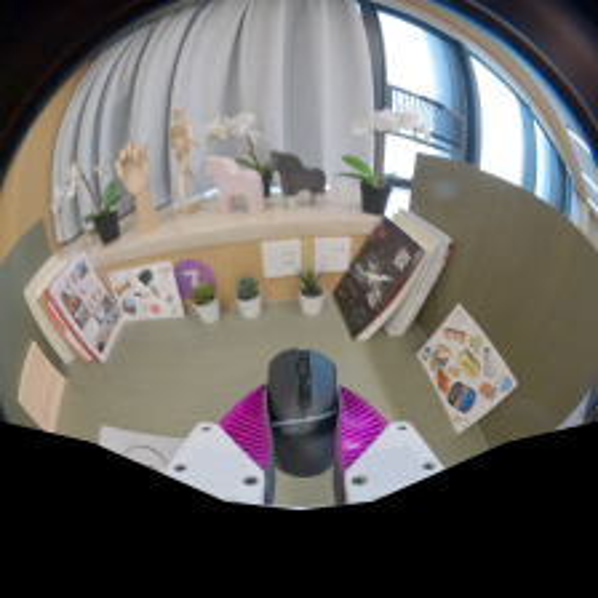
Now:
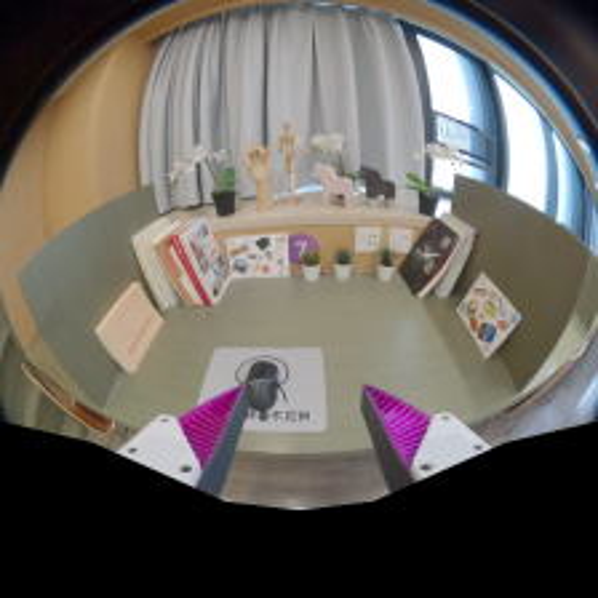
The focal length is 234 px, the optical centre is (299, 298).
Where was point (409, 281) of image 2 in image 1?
[347, 314]
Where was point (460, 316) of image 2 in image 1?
[423, 365]
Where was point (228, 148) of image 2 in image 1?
hidden
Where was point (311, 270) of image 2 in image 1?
[205, 310]
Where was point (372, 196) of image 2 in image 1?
[291, 193]
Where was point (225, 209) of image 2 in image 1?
[109, 235]
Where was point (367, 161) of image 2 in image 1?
[290, 147]
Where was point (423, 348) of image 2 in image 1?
hidden
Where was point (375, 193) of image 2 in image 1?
[294, 189]
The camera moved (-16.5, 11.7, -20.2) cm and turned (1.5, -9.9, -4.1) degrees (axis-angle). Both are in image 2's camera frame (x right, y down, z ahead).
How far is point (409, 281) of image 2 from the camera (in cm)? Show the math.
Match in image 1: (347, 314)
Lens distortion: too large to triangulate
Estimated depth ≈ 70.3 cm
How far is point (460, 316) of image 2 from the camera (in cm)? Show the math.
Match in image 1: (423, 365)
Lens distortion: too large to triangulate
Estimated depth ≈ 57.1 cm
